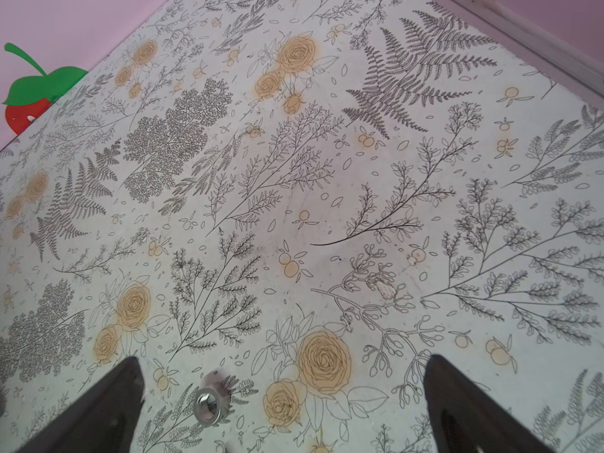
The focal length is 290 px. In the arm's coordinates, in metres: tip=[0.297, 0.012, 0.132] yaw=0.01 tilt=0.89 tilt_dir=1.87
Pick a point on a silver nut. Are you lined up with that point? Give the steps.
Silver nut: pixel (210, 404)
Spot straight below the gripper: (343, 354)
Offset right in the picture ≈ -0.103 m
Offset up in the picture ≈ -0.035 m
Picture right, in the arm's axes = (cos(yaw), sin(yaw)) = (cos(0.01), sin(0.01)) = (1.000, 0.010)
Picture up, in the arm's axes = (-sin(yaw), cos(yaw)) = (-0.010, 1.000)
Move = offset right × picture right + offset up × picture up = -0.103 × (1.000, 0.010) + (-0.035) × (-0.010, 1.000) = (-0.103, -0.036) m
Target = tip + move = (0.297, 0.012) + (-0.103, -0.036) = (0.194, -0.024) m
Length of the move = √((-0.103)² + (-0.036)²) = 0.109 m
Lined up (within 0.02 m)? 0.109 ≥ 0.02, so no
